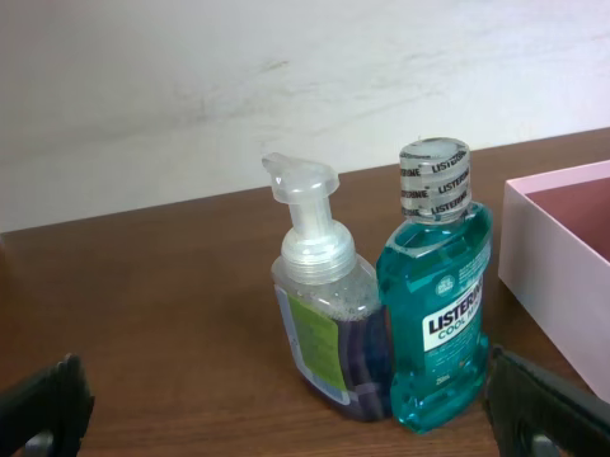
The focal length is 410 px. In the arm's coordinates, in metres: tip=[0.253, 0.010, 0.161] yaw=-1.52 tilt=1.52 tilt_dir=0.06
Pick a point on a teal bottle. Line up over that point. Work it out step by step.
Teal bottle: at (435, 255)
Spot straight below the gripper: below the picture
Offset right in the picture ≈ 0.063 m
Offset up in the picture ≈ 0.099 m
Picture right, in the arm's axes = (cos(yaw), sin(yaw)) = (cos(-1.52), sin(-1.52)) = (0.051, -0.999)
Picture up, in the arm's axes = (-sin(yaw), cos(yaw)) = (0.999, 0.051)
Move = offset right · picture right + offset up · picture up = 0.063 · (0.051, -0.999) + 0.099 · (0.999, 0.051) = (0.102, -0.058) m
Goal = tip + move = (0.253, 0.010) + (0.102, -0.058) = (0.355, -0.048) m
Distance to move = √(0.102² + (-0.058)²) = 0.117 m
Lined up already (within 0.02 m)? 0.117 ≥ 0.02, so no
